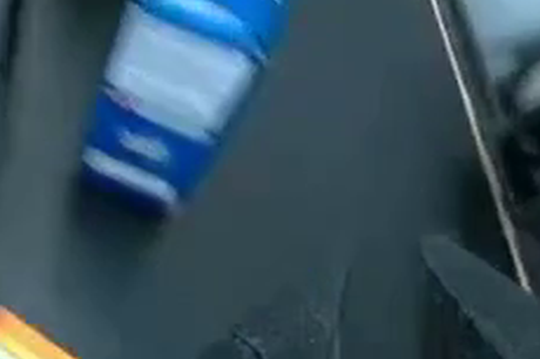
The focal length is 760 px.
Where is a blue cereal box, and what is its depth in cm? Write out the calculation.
Pixel: (205, 12)
Endpoints: (129, 4), (263, 61)
Apparent size = sqrt((263 - 129)**2 + (61 - 4)**2) = 146 px
Actual size ~ 4.1 cm
Distance from the camera = focal length * actual size / apparent size = 760 * 4.1 / 146 = 21.3 cm
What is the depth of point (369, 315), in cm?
32.4
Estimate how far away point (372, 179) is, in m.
0.361
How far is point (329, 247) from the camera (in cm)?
33.2
